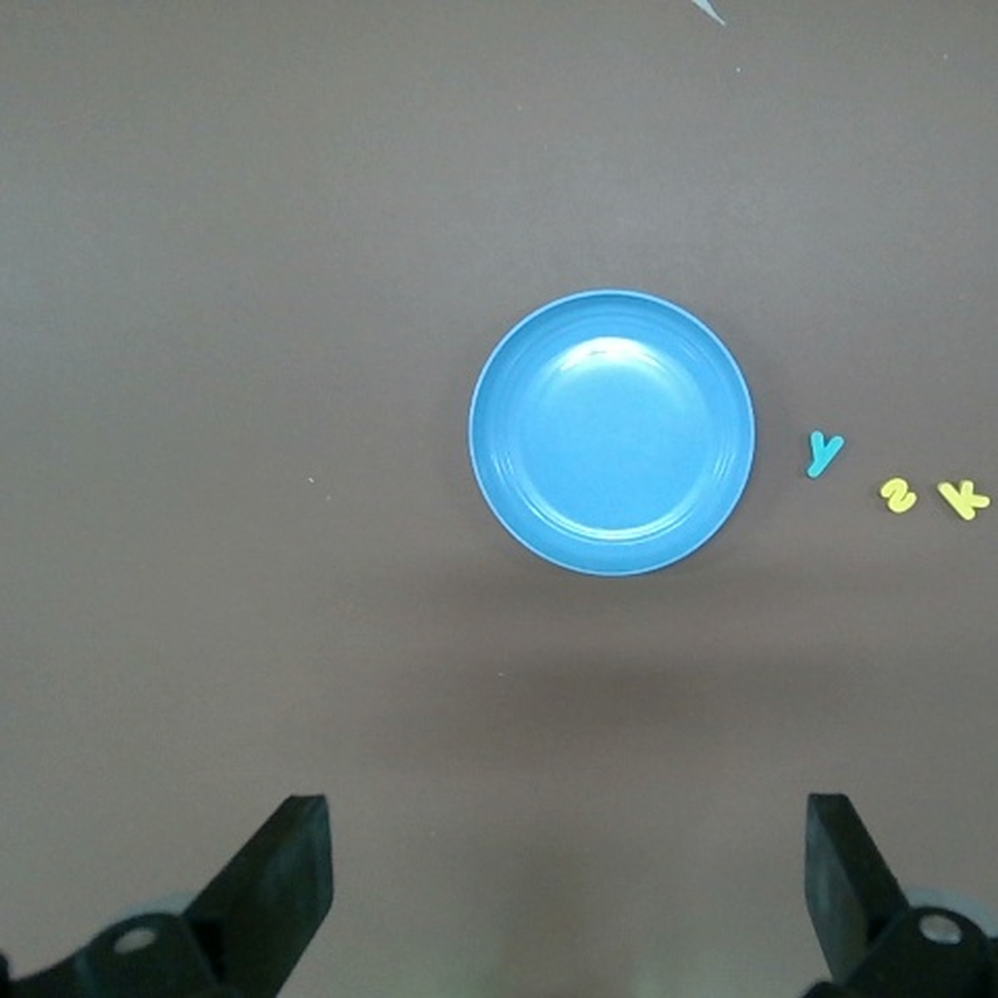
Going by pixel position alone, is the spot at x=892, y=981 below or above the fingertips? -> below
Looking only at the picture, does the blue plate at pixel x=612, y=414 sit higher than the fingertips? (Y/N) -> Y
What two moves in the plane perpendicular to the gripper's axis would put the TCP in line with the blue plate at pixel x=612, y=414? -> right: 0.3 cm, up: 9.2 cm
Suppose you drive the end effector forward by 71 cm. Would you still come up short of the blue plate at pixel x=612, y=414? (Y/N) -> N
